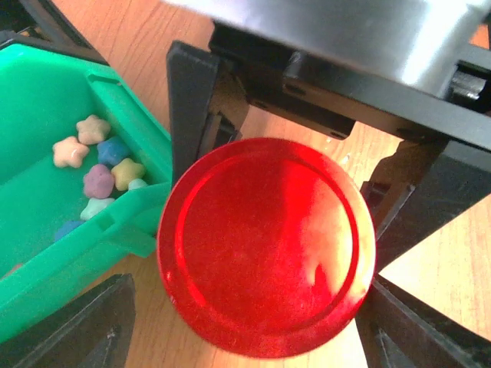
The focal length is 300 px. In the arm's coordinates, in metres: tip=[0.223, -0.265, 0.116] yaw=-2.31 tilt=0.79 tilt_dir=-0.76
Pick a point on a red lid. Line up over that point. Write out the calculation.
Red lid: at (266, 239)
Going straight down, the gripper lands at: (244, 293)
Offset right in the picture ~ 0.006 m
Offset up in the picture ~ 0.015 m
Picture right, in the arm's axes = (cos(yaw), sin(yaw)) = (cos(-2.31), sin(-2.31)) = (-0.674, -0.739)
Picture up, in the arm's axes = (-sin(yaw), cos(yaw)) = (0.739, -0.674)
Move = offset right * picture right + offset up * picture up = 0.006 * (-0.674, -0.739) + 0.015 * (0.739, -0.674) = (0.007, -0.015) m
New position = tip + move = (0.223, -0.265) + (0.007, -0.015) = (0.230, -0.280) m
Distance to move = sqrt(0.007**2 + (-0.015)**2) = 0.017 m
Lined up before the move (within 0.02 m)? 0.017 < 0.02, so yes
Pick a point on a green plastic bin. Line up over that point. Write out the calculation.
Green plastic bin: at (50, 90)
Going straight down, the gripper lands at: (244, 293)
Offset right in the picture ~ -0.120 m
Offset up in the picture ~ 0.120 m
Picture right, in the arm's axes = (cos(yaw), sin(yaw)) = (cos(-2.31), sin(-2.31)) = (-0.674, -0.739)
Picture up, in the arm's axes = (-sin(yaw), cos(yaw)) = (0.739, -0.674)
Move = offset right * picture right + offset up * picture up = -0.120 * (-0.674, -0.739) + 0.120 * (0.739, -0.674) = (0.170, 0.008) m
New position = tip + move = (0.223, -0.265) + (0.170, 0.008) = (0.393, -0.257) m
Distance to move = sqrt(0.170**2 + 0.008**2) = 0.170 m
Lined up before the move (within 0.02 m)? 0.170 >= 0.02, so no
